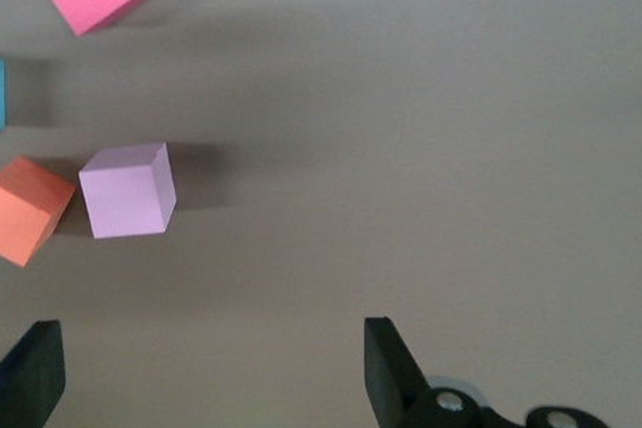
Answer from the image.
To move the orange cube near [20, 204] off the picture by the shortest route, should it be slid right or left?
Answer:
left
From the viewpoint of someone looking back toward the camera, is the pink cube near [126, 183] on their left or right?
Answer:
right
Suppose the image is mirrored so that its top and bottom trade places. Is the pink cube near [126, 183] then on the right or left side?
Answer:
left
